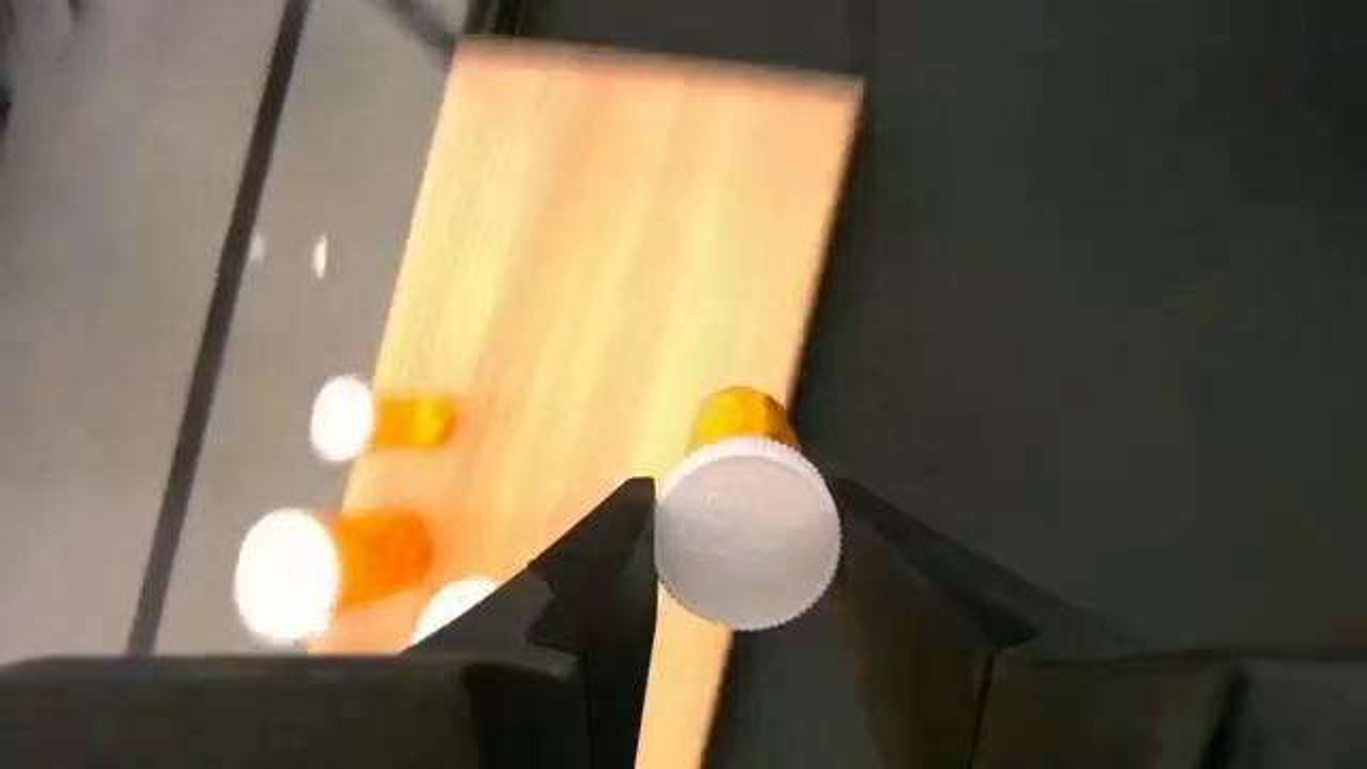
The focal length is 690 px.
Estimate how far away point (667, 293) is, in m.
0.299
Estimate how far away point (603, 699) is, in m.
0.066
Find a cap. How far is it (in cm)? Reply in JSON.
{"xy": [748, 520], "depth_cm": 9.2}
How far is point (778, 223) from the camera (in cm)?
28.9
